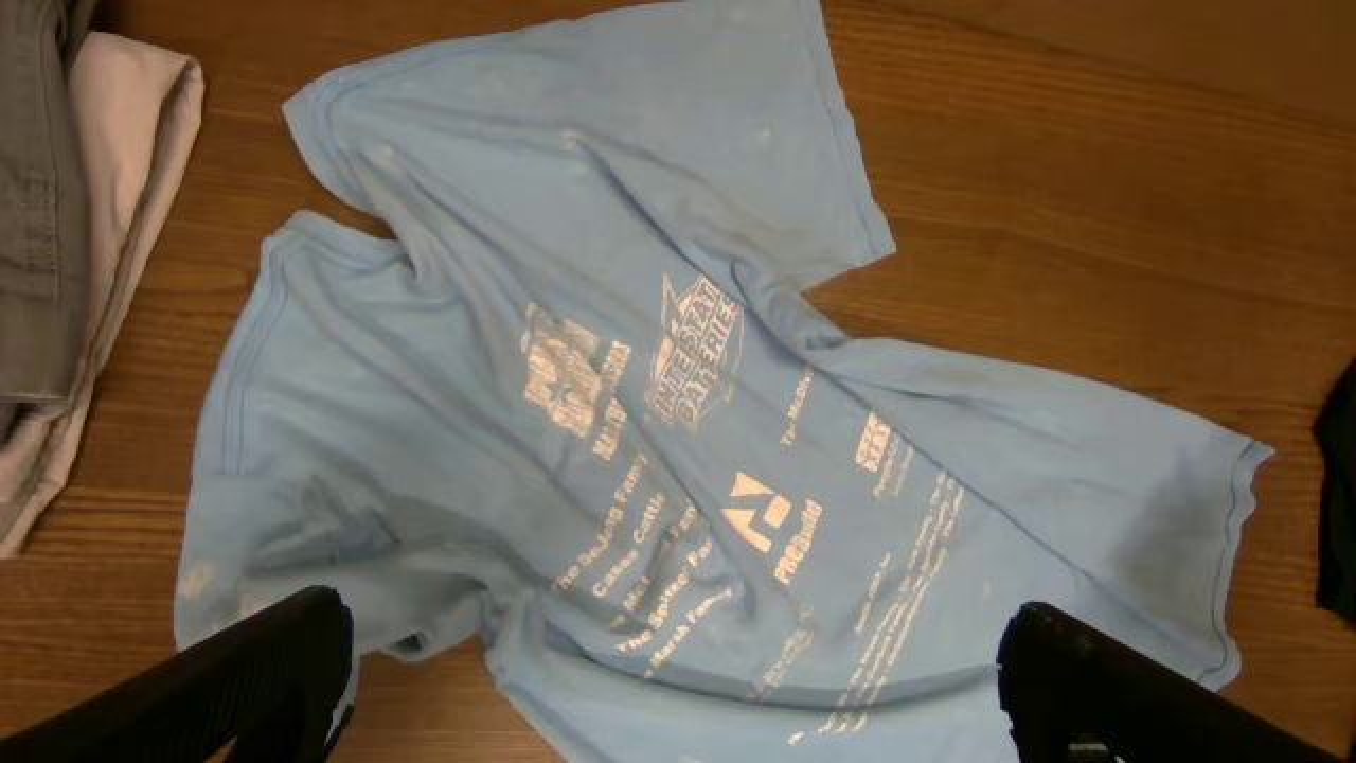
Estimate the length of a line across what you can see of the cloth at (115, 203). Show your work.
True size: about 22.3 cm
Edges: (62, 485), (145, 46)
Size in pixels = sqrt((145 - 62)^2 + (485 - 46)^2) = 447 px
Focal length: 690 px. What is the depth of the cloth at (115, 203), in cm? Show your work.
Depth = focal length * true size / size in pixels = 690 * 22.3 / 447 = 34.4 cm
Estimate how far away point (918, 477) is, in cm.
46.5
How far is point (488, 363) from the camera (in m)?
0.40
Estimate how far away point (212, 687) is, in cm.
6.8
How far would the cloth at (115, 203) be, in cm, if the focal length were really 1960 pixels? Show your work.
Depth = focal length * true size / size in pixels = 1960 * 22.3 / 447 = 97.8 cm
